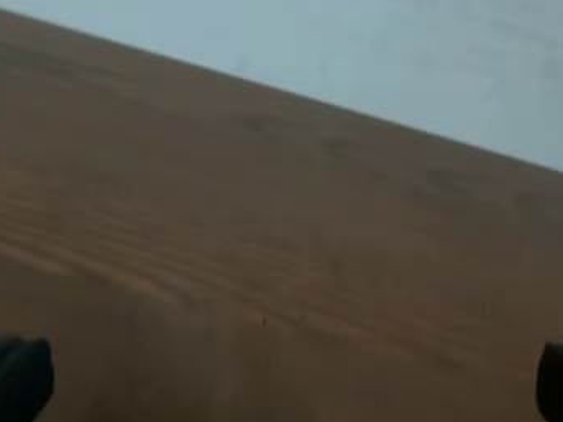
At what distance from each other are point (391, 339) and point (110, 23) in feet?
1.461

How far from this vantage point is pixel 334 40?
561 millimetres

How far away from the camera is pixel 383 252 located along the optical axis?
0.408 metres

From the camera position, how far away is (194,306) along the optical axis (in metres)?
0.318

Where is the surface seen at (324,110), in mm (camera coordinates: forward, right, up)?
(583, 47, 111)

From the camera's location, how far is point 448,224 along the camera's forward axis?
464mm

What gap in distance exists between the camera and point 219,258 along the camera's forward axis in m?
0.354

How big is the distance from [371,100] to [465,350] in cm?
32.9

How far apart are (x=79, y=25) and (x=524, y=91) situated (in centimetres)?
49.6

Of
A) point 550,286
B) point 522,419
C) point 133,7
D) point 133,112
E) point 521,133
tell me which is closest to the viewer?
point 522,419

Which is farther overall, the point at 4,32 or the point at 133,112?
the point at 4,32

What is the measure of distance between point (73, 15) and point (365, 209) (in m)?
0.382

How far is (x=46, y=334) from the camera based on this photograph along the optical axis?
27.8 centimetres

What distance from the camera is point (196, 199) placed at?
398 millimetres

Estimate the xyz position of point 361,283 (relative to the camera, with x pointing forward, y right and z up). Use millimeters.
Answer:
(374, 56, -50)

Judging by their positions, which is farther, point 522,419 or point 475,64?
point 475,64

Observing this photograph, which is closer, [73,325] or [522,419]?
[73,325]

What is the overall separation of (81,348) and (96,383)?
2.2 centimetres

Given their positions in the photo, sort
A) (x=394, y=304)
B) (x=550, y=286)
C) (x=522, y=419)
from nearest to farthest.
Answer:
1. (x=522, y=419)
2. (x=394, y=304)
3. (x=550, y=286)

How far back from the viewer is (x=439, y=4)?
1.747 feet

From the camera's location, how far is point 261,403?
279mm

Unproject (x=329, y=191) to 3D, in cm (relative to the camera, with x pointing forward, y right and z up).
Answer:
(45.7, 4.1, 1.7)

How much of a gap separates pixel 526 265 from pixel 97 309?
0.342m
